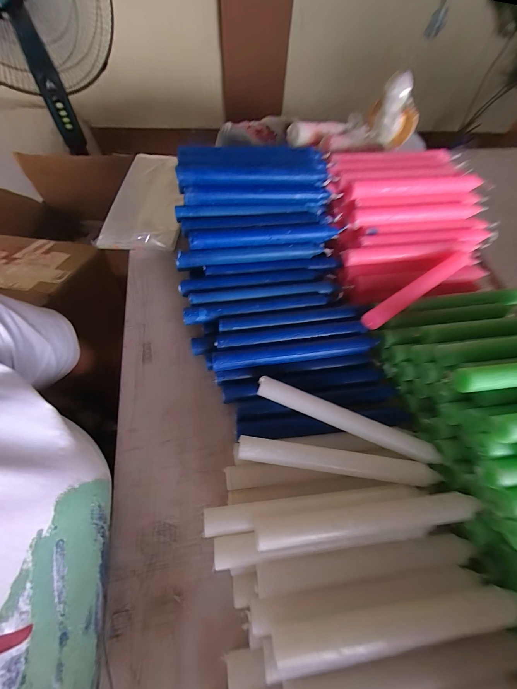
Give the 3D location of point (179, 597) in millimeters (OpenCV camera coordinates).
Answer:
(-71, 230, 235)

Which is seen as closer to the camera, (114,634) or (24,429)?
(24,429)

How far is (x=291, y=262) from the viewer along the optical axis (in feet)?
1.228

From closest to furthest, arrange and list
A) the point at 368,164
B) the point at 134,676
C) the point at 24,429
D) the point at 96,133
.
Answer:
the point at 24,429 → the point at 134,676 → the point at 368,164 → the point at 96,133

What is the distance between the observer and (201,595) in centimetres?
23.8

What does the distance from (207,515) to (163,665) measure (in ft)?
0.381

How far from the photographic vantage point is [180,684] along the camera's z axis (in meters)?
0.208

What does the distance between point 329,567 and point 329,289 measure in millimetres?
308

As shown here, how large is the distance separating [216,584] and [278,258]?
1.238 ft

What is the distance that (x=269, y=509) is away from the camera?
23.5 cm

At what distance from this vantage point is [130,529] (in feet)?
0.831

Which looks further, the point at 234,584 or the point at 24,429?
the point at 234,584

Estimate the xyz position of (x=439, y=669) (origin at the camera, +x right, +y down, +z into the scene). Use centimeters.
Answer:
(13.8, 24.9, 19.8)

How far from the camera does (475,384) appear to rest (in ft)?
0.789

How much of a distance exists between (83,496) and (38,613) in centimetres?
6.4

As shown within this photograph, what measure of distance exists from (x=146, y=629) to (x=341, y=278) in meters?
0.441

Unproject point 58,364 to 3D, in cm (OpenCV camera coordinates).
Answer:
(-23.0, 2.2, 29.8)

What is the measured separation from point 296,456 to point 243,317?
6.78 inches

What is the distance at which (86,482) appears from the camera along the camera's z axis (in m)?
0.212

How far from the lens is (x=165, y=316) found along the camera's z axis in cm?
37.3

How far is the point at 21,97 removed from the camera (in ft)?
3.867

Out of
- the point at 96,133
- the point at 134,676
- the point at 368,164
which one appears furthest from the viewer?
the point at 96,133
